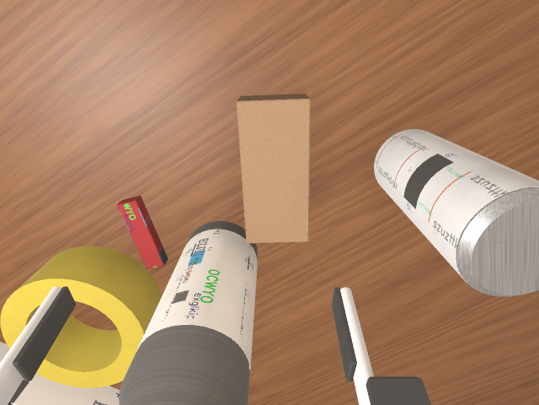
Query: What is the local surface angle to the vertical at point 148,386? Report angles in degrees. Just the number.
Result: 25
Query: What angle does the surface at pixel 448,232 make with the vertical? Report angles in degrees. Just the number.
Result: 0
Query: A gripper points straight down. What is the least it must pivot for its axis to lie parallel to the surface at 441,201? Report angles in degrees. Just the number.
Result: 0
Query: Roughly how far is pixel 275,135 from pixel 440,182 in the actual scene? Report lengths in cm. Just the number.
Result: 10.2
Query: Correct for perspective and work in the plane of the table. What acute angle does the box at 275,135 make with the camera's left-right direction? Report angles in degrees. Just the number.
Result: 88
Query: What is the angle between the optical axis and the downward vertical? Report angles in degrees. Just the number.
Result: 23
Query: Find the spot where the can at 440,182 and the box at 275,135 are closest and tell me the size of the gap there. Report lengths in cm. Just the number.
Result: 5.3
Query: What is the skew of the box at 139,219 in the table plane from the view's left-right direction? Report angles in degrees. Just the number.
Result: 76
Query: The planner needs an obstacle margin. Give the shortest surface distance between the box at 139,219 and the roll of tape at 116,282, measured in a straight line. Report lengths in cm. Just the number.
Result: 0.9
